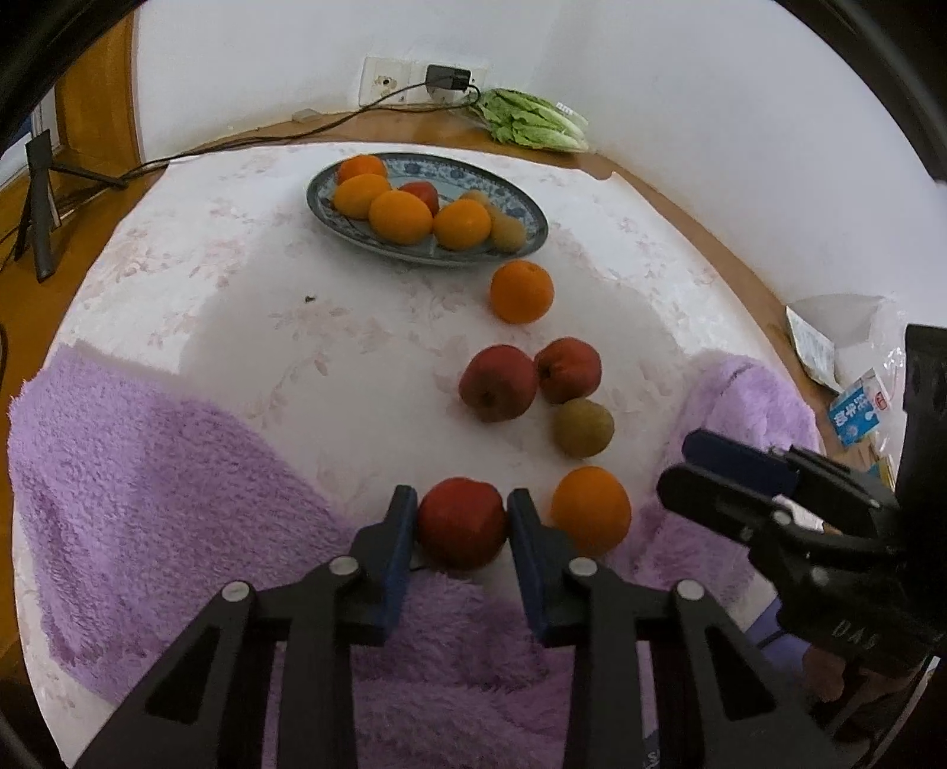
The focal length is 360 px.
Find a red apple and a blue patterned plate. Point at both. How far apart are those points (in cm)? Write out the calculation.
Red apple: at (498, 383), depth ≈ 14.0 cm
Blue patterned plate: at (451, 177), depth ≈ 27.6 cm
Gap across the image ≈ 19.4 cm
Depth gap = 27.6 − 14.0 = 13.6 cm
Straight-line distance = √(gap across the image² + depth gap²) = √(19.4² + 13.6²) = 23.7 cm
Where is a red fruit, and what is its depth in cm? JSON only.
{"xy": [461, 516], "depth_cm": 10.3}
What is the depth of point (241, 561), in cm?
9.1
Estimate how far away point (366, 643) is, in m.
0.066
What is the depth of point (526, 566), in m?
0.086
